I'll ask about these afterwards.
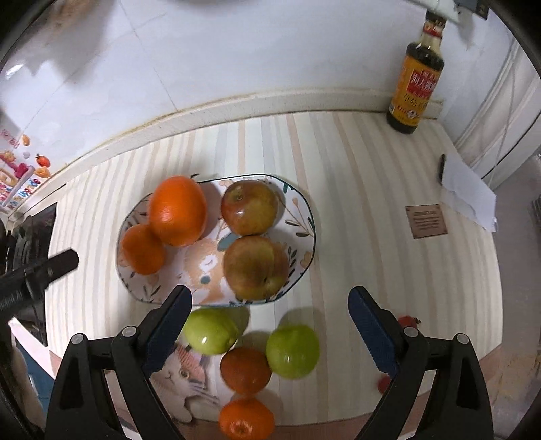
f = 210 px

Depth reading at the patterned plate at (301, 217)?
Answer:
245 millimetres
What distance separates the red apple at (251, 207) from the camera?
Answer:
211 millimetres
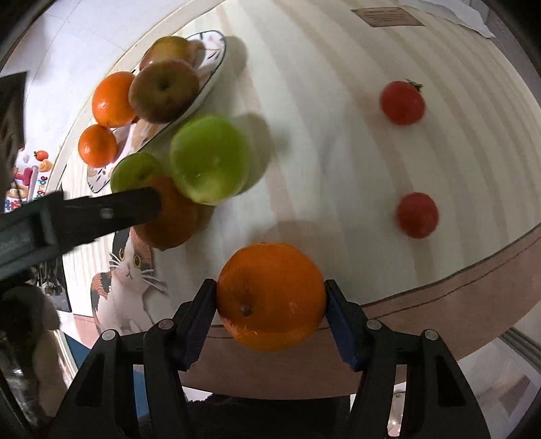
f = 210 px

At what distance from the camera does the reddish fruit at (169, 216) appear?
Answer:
130 millimetres
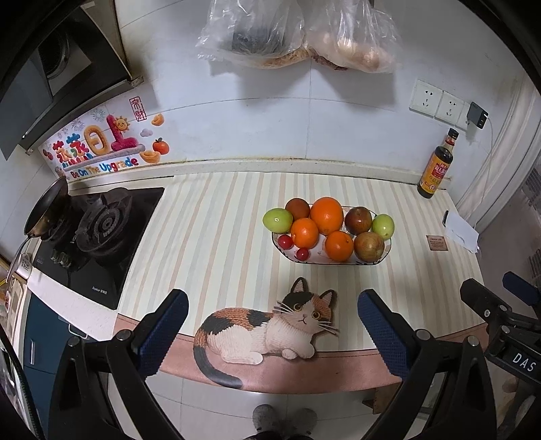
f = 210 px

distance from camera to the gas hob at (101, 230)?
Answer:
497 millimetres
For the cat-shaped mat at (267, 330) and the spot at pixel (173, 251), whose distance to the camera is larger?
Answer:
The spot at pixel (173, 251)
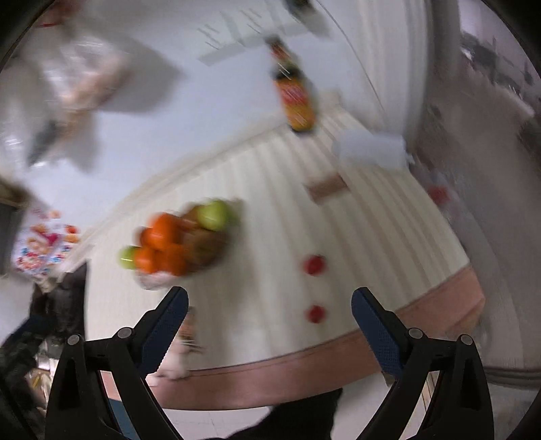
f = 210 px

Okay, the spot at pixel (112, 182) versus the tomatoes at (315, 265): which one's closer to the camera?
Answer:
The tomatoes at (315, 265)
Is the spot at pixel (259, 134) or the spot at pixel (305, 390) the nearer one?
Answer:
The spot at pixel (305, 390)
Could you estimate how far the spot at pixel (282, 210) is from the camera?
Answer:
388 millimetres
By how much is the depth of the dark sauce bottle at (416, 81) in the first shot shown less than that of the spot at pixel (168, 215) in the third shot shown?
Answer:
339 millimetres
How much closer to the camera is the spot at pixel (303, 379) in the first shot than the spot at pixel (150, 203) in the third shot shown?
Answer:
368 millimetres
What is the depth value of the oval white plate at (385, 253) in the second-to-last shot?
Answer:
414 millimetres
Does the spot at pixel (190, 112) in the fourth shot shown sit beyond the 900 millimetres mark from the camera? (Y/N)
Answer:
N
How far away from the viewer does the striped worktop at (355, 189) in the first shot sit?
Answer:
274 millimetres
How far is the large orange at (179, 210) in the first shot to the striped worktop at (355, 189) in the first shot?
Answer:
230 millimetres
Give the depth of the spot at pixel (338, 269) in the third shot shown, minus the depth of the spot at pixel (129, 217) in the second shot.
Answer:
345 millimetres
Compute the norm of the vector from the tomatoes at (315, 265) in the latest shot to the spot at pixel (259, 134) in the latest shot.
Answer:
370 millimetres
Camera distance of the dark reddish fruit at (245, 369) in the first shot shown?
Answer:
170 millimetres
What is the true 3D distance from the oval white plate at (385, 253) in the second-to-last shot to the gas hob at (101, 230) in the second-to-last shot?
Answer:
803 millimetres
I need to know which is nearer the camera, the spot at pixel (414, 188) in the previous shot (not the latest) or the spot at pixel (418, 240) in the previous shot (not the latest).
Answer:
The spot at pixel (418, 240) in the previous shot (not the latest)
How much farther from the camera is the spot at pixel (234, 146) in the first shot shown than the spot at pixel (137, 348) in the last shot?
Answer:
265 millimetres
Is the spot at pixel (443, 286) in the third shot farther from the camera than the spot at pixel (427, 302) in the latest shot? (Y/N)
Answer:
Y
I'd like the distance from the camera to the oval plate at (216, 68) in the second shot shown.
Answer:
137 millimetres
